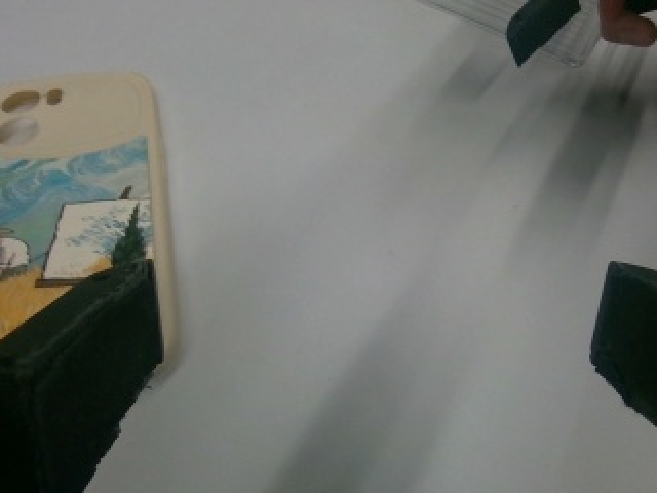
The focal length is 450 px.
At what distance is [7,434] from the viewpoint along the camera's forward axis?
5.5 centimetres

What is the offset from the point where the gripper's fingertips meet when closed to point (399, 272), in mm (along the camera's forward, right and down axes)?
(86, 20, 4)

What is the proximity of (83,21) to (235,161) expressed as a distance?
0.151 meters

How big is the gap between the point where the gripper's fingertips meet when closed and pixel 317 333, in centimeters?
7.5

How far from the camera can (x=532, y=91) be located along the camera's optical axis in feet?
0.908

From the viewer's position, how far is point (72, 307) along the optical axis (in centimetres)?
6.8

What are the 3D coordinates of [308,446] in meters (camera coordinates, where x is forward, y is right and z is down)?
(0.159, -0.007, 0.071)

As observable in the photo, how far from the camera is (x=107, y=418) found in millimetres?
69

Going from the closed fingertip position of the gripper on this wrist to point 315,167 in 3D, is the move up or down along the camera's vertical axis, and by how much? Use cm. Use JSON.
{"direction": "up", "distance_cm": 4.8}

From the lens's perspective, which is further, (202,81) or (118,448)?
(202,81)

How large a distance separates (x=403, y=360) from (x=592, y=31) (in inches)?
11.01

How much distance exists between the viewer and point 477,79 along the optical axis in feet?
0.912

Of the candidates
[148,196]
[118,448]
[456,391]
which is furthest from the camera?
[148,196]

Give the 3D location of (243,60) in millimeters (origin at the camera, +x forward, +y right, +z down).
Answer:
(269, -51, -112)

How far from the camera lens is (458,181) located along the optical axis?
0.758 ft

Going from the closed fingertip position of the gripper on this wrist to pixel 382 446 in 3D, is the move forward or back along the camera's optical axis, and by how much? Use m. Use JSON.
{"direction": "forward", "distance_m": 0.047}

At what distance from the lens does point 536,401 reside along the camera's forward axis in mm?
174

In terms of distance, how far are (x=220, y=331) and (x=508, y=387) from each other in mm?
117

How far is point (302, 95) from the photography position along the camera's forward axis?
0.840 feet

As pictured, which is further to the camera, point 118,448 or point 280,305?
point 280,305

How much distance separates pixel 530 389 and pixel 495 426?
0.022 m

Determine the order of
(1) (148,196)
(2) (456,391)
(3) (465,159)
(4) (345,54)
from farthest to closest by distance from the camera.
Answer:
(4) (345,54) → (3) (465,159) → (1) (148,196) → (2) (456,391)

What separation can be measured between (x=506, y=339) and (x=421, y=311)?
37 millimetres

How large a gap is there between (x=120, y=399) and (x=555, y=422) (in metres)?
0.162

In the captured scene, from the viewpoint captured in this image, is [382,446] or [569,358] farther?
[569,358]

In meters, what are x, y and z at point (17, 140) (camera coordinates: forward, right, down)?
(0.211, -0.146, -0.050)

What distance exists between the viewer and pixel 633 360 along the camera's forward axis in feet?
0.252
